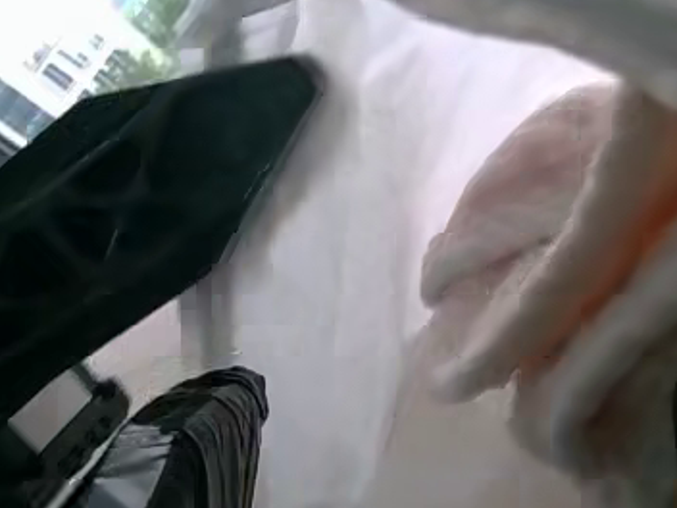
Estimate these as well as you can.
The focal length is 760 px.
Operator: distance camera the spot at (174,428)
In metres, please. Leave out the unit.
Robot: 0.074
Operator: Guess how far the spot at (239,224) is from the lens. In metres, please. Leave out the unit.
Robot: 0.100
Operator: The spot at (64,241) or the spot at (135,483), farther from camera?
Robot: spot at (64,241)
Operator: What distance separates the spot at (220,139) from the camera? In metres, please. Leave out the unit.
Robot: 0.099
Operator: please estimate depth for the spot at (29,295)
In metres, please. Leave out the unit.
Robot: 0.097
Operator: please estimate depth for the spot at (595,345)
In metres, please. Leave out the unit.
Robot: 0.086
